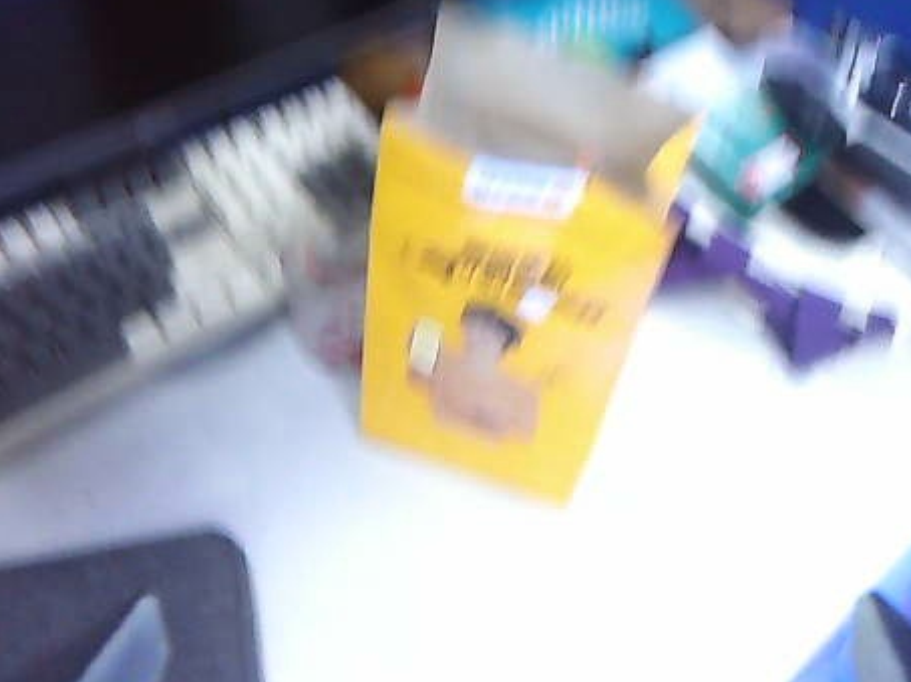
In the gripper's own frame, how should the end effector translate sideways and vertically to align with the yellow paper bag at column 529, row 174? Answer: Left: 0.9 in, down: 3.9 in
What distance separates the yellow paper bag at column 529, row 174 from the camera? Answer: 16.7 in
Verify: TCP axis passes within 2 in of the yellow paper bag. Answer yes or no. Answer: No
